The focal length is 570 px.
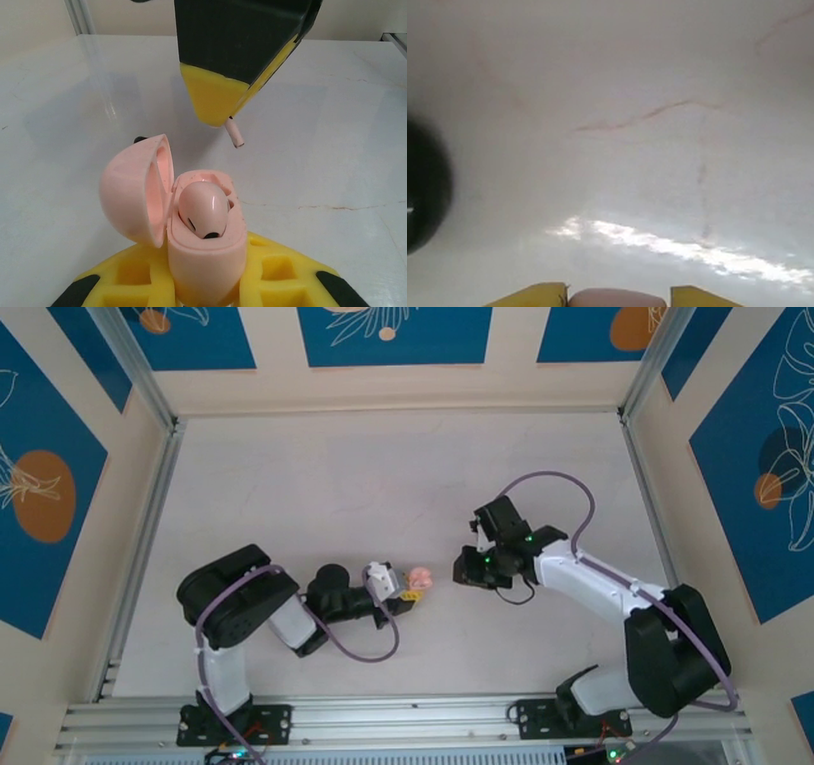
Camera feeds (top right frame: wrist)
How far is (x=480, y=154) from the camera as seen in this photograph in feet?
0.596

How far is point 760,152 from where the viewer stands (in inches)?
5.61

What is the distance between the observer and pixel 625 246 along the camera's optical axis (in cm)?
16.7

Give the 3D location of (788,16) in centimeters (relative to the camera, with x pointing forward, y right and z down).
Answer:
(13.1, 4.1, -3.2)

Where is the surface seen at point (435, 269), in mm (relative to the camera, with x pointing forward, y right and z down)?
(205, -62, 41)

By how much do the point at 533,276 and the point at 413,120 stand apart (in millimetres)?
65

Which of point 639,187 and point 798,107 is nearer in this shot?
point 798,107

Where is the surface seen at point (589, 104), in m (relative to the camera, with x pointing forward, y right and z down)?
(0.160, -0.006, -0.014)

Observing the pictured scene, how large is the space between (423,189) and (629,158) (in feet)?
0.218

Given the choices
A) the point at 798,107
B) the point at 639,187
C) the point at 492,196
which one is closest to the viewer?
the point at 798,107

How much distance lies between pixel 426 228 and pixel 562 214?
4.5 centimetres

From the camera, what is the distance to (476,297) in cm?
20.0

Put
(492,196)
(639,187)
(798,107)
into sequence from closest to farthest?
1. (798,107)
2. (639,187)
3. (492,196)

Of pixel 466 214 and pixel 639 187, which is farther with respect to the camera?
pixel 466 214

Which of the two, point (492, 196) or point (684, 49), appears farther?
point (492, 196)

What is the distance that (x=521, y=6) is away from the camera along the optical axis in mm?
161

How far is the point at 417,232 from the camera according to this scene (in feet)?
0.598

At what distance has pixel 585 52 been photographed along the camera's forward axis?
15.6 centimetres

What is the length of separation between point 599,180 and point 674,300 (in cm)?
8.2

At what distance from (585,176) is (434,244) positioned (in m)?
0.069

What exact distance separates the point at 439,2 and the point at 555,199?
7.0cm

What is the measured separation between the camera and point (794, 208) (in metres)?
0.143

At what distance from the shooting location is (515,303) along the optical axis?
0.276 ft
